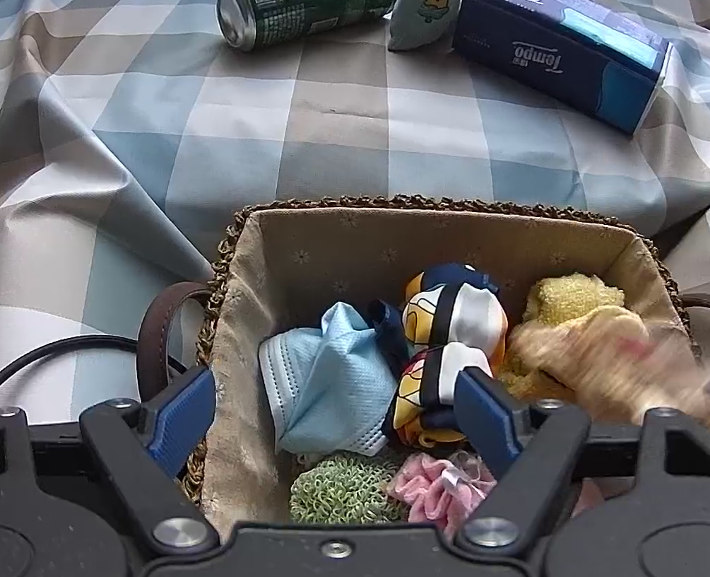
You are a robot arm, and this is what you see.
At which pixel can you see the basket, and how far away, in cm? (256, 251), 25 cm
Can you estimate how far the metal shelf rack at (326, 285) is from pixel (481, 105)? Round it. not found
